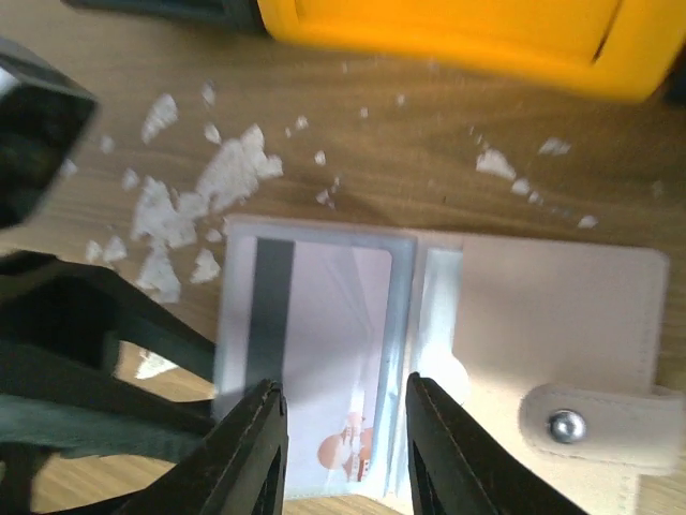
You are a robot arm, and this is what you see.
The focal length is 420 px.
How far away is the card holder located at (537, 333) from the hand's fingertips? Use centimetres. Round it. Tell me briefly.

7cm in a straight line.

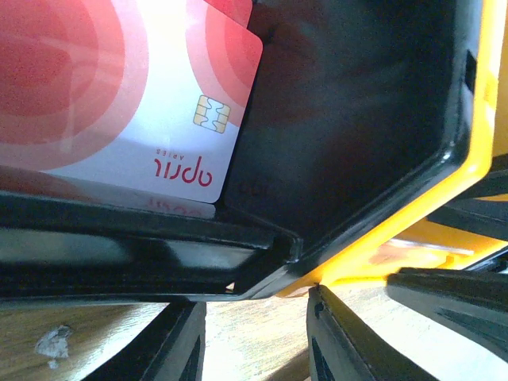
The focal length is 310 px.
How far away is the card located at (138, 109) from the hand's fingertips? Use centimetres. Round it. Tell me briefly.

7cm in a straight line.

